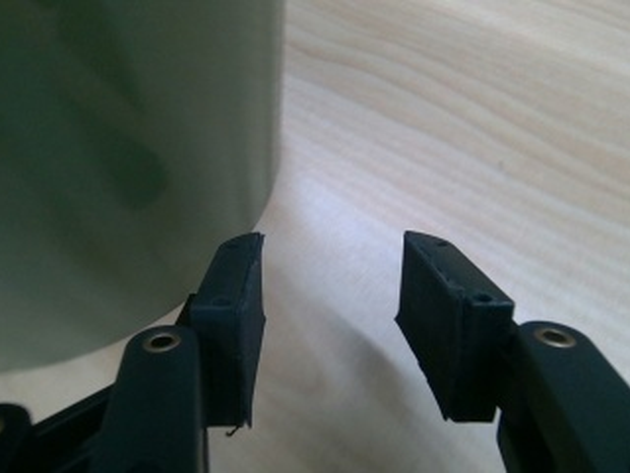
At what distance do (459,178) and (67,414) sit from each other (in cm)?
13.7

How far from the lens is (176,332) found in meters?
0.067

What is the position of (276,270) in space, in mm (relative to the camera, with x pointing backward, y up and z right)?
(-134, -11, -12)

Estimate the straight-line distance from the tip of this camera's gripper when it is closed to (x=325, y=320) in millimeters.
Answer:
21

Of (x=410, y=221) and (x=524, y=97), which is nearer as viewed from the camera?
(x=410, y=221)

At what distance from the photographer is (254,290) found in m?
0.083

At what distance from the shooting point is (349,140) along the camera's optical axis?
0.540ft

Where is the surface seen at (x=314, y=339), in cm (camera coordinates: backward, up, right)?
(-12.2, -3.0, 0.0)

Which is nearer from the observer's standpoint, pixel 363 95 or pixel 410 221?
pixel 410 221

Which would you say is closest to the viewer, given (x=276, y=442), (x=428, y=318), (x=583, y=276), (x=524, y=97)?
(x=428, y=318)

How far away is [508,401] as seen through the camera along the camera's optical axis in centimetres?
7.1

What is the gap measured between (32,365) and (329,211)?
9.9cm

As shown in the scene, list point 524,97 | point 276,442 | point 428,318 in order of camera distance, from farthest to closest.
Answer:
point 524,97
point 276,442
point 428,318

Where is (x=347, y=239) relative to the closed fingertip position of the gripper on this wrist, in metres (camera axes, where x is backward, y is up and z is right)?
(-0.028, 0.008, 0.006)

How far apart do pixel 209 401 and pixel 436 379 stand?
0.043m

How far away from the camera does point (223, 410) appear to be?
0.073m

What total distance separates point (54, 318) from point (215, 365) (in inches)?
2.29

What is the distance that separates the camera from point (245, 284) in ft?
0.246

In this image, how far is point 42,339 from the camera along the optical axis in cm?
10.7

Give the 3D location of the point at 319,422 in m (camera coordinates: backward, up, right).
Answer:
(-0.110, -0.048, 0.001)

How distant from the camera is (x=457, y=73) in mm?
186

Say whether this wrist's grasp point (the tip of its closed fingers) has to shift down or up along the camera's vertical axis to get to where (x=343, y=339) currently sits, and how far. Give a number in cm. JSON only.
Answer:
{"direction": "down", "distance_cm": 2.1}

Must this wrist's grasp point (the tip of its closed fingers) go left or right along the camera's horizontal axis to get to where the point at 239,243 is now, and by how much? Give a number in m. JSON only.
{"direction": "left", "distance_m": 0.021}

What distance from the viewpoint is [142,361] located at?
0.199 ft

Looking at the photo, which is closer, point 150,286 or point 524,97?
point 150,286

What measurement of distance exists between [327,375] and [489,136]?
110 millimetres
